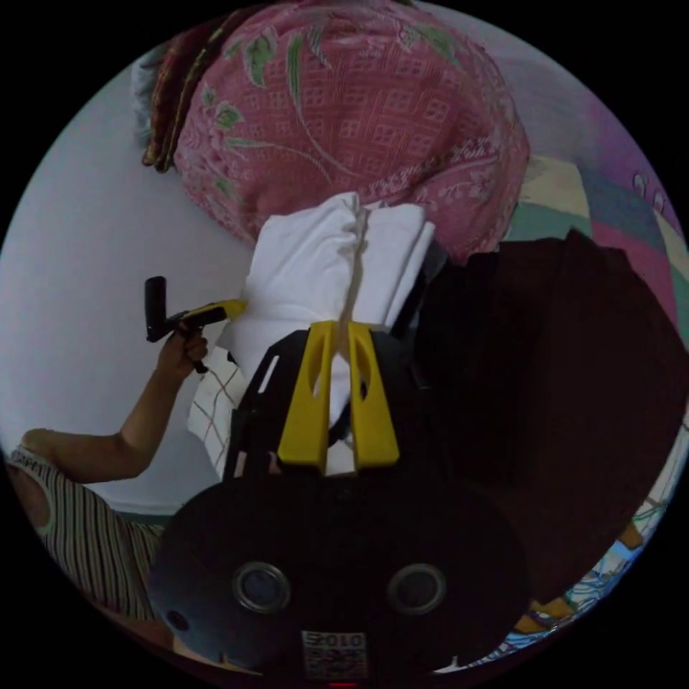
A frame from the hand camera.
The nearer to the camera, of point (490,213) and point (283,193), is point (490,213).
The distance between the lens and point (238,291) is 1161 mm.
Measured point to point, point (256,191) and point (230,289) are 792 mm apart.
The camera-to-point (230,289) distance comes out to 1116 mm.
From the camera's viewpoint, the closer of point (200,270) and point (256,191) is point (256,191).
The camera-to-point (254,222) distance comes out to 717 mm.
